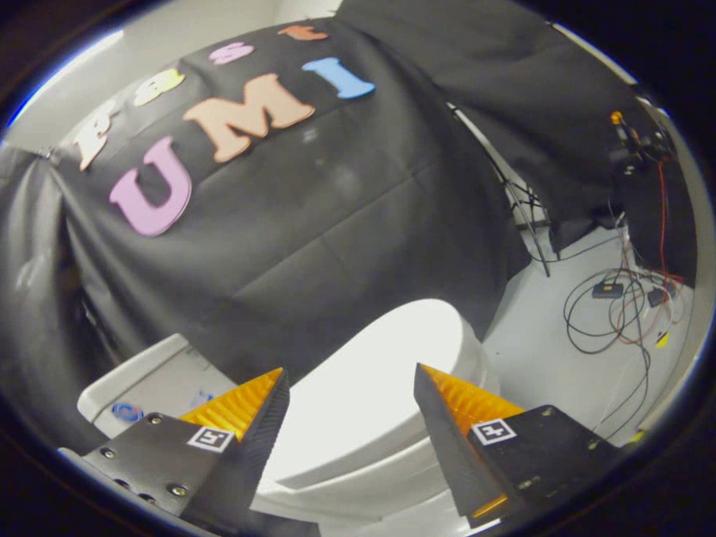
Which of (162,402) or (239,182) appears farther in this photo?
(239,182)

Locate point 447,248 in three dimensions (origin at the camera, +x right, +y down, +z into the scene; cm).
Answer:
(28.4, -7.4, 78.1)

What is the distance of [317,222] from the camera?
68.7 centimetres

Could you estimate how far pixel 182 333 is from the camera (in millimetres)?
601

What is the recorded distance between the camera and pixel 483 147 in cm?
92.1

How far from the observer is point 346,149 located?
27.75 inches

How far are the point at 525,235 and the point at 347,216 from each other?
3.245 ft

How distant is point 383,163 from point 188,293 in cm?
72.1

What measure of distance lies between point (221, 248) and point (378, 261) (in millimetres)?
439

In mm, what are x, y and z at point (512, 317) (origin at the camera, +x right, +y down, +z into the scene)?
(616, 217, 865)

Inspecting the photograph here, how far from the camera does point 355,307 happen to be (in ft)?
2.338

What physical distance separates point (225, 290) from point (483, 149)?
46.61 inches

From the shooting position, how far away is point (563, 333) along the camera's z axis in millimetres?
605

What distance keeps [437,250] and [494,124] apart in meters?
0.756

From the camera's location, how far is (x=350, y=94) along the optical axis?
69.0cm

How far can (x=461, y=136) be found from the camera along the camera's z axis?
829 mm

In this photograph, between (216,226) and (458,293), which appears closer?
(216,226)

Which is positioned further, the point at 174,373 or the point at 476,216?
the point at 476,216

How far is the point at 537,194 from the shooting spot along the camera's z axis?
920 mm

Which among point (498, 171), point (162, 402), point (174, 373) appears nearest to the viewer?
point (162, 402)

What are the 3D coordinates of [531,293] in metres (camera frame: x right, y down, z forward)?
(0.745, 0.115, 0.910)

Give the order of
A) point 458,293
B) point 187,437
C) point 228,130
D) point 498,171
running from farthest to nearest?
point 498,171
point 458,293
point 228,130
point 187,437

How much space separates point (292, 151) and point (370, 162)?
0.237 meters
